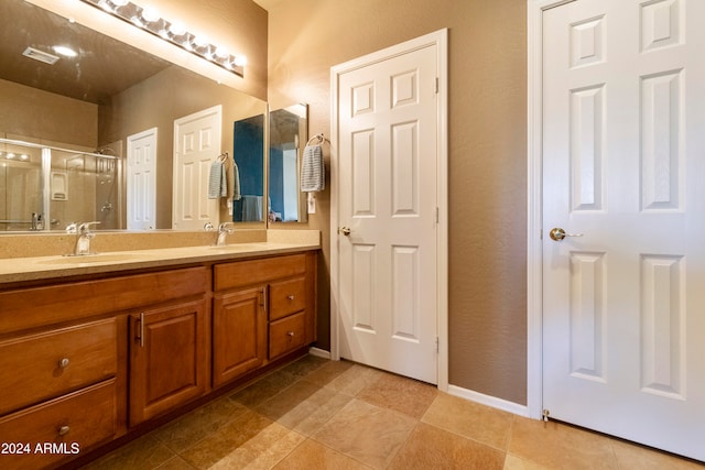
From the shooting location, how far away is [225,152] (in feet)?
7.21

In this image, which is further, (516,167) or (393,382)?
(393,382)

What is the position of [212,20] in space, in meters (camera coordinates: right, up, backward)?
(-0.98, 1.50, -2.15)

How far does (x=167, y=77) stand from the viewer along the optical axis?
6.18 feet

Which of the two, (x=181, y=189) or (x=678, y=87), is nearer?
(x=678, y=87)

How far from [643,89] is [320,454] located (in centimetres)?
205

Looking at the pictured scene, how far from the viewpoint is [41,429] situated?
1.01m

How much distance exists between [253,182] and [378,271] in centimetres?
121

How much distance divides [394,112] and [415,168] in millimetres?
380

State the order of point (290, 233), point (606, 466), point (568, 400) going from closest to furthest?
point (606, 466), point (568, 400), point (290, 233)

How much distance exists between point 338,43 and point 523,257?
183cm

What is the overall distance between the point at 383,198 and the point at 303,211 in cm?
67

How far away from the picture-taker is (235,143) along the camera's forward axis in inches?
89.1

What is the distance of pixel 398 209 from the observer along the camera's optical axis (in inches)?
75.2

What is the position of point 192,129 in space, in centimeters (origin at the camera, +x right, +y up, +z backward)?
(-104, 69, -201)

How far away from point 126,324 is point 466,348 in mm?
1625

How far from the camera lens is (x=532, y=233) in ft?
4.94

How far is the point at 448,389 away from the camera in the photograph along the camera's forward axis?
1749mm

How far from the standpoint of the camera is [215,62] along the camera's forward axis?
218 centimetres

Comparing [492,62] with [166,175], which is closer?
[492,62]

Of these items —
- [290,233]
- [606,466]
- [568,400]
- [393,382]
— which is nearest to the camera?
[606,466]

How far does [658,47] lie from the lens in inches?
50.1

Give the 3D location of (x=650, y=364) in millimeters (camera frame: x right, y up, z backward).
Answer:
(1265, -552, -1308)
